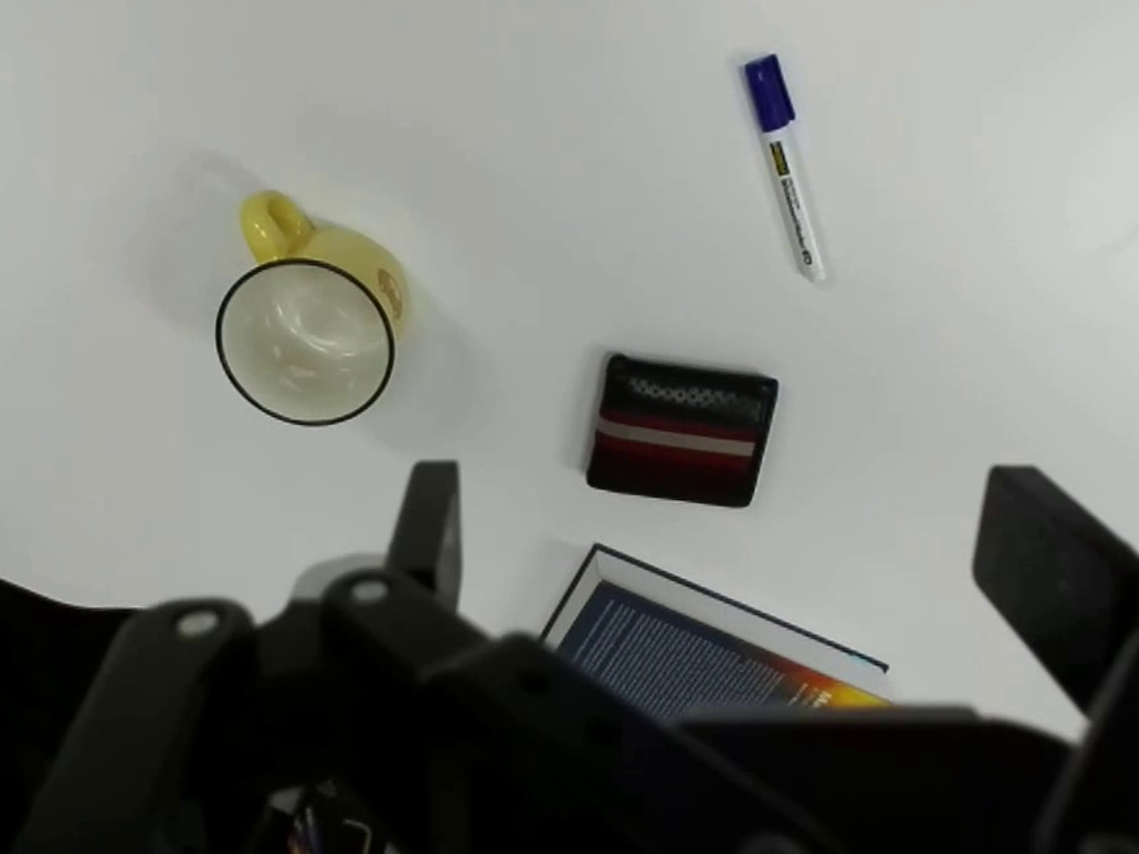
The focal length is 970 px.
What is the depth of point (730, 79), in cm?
53.6
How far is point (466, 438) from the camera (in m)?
0.63
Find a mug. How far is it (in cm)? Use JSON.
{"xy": [312, 314], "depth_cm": 59.4}
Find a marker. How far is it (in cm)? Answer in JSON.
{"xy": [776, 116], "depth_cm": 53.1}
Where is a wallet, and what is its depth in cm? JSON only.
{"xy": [681, 416], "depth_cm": 59.9}
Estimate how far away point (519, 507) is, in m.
0.65
